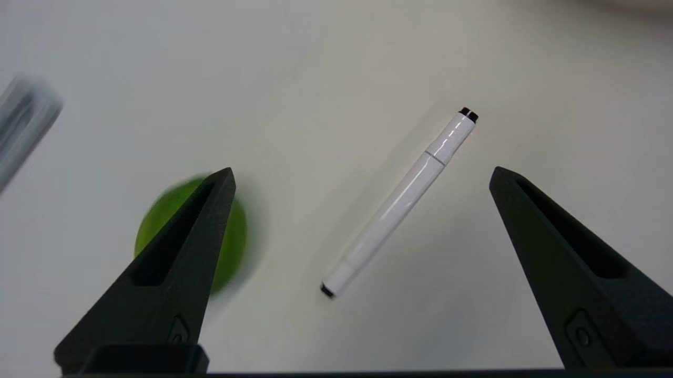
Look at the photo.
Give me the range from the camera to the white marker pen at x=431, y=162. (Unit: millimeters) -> 227 mm
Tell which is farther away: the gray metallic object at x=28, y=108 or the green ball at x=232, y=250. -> The gray metallic object
